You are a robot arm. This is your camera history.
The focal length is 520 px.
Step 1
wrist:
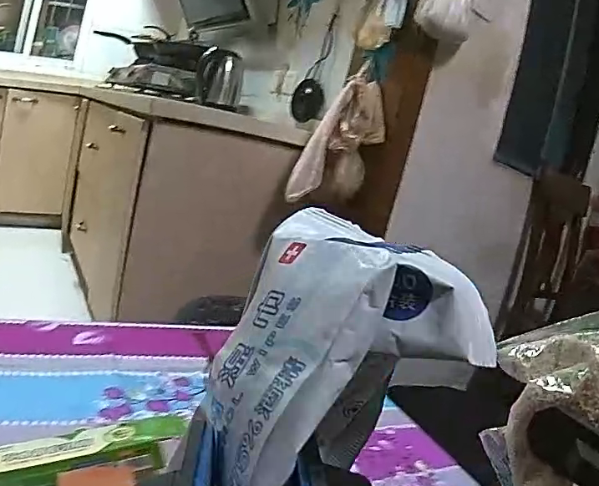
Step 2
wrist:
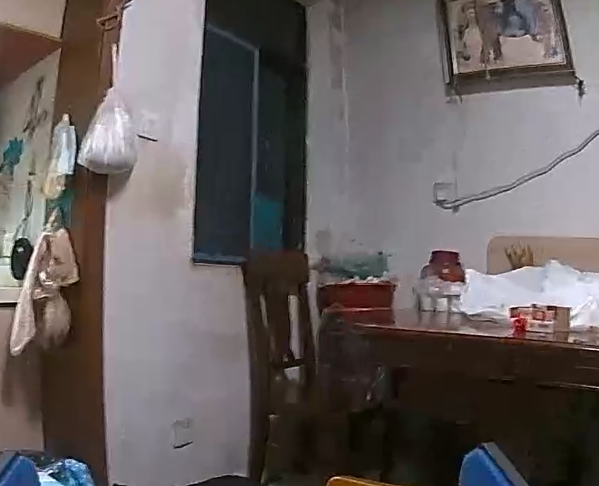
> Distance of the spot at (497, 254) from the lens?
1.99 metres
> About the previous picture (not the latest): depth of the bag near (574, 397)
0.15 metres
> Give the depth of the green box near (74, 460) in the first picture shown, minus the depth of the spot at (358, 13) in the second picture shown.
-2.26 metres
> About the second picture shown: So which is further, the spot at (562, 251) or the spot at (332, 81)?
the spot at (332, 81)
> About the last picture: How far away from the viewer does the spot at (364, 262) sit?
2.17 metres
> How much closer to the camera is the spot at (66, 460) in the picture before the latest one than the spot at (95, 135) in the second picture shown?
1.02 metres
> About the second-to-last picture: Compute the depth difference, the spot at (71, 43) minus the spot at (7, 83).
0.57 metres
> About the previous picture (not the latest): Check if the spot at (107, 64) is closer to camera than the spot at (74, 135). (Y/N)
N
